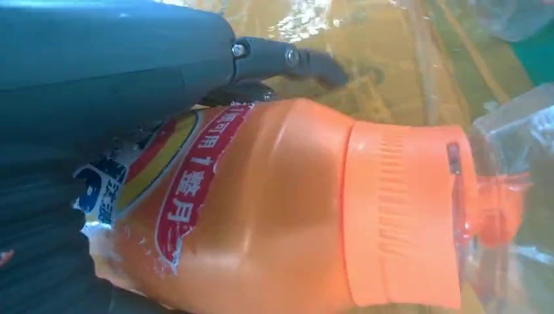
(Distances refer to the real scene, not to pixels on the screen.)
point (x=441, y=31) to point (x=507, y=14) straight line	0.03 m
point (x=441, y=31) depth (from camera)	0.15 m
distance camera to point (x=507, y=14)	0.14 m
